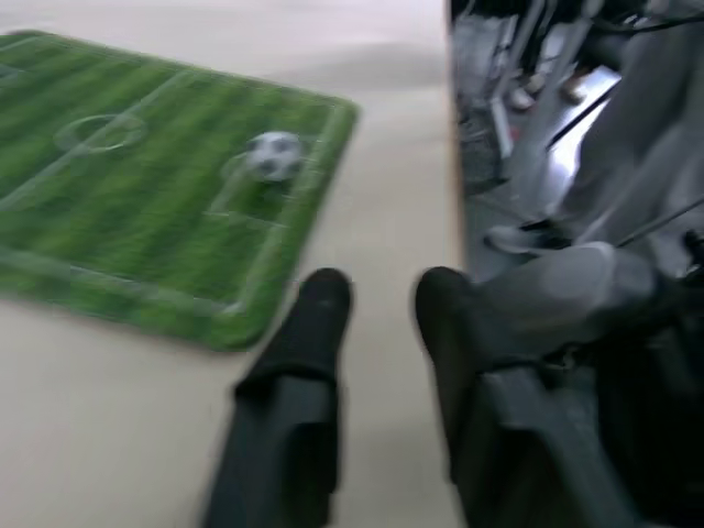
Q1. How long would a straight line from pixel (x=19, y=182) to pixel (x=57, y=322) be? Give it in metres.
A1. Roughly 0.087 metres in a straight line.

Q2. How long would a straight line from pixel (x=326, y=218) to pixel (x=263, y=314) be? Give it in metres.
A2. Roughly 0.060 metres in a straight line.

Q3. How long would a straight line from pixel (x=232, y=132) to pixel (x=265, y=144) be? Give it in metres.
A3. Roughly 0.037 metres in a straight line.

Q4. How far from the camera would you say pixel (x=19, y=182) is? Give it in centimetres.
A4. Pixel (x=19, y=182) sits about 18.3 centimetres away.

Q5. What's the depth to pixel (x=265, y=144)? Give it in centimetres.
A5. Depth: 20.8 centimetres.

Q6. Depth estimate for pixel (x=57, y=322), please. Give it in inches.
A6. Depth: 5.3 inches.

